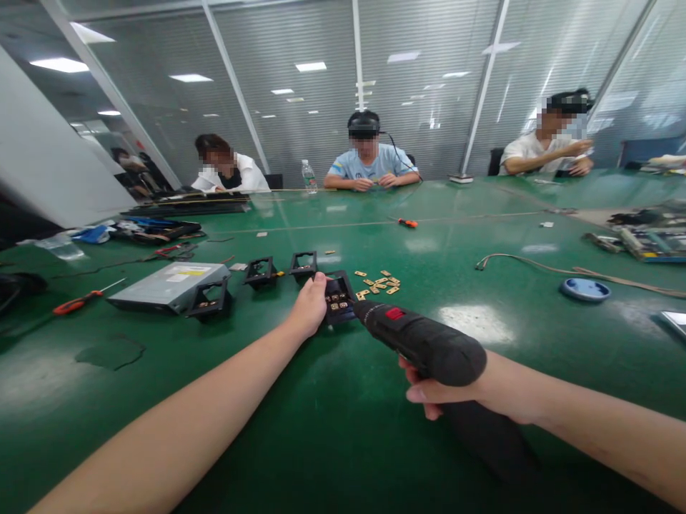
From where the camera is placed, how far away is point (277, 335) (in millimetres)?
302

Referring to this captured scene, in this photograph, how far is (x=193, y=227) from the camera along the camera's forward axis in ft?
3.037

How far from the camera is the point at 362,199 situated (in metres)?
1.428

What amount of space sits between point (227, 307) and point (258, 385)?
0.829ft

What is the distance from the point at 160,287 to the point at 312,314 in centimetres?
38.1

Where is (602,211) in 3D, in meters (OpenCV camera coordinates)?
(0.890, -0.208, 0.734)

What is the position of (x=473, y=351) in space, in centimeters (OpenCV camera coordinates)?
(8.9, 8.5, 14.4)

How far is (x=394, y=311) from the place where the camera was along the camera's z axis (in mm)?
210

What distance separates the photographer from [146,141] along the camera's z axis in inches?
102.47

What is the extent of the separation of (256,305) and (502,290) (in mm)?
503

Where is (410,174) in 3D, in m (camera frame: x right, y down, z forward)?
(0.445, -0.718, 1.476)

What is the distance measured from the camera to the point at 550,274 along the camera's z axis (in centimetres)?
45.8

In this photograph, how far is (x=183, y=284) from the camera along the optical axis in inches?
19.54

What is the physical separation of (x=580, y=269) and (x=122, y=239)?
1454 millimetres

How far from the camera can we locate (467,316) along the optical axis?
36.5 centimetres

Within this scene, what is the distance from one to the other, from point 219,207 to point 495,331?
4.179 ft

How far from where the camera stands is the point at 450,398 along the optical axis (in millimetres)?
166

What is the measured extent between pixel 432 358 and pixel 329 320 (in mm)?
237
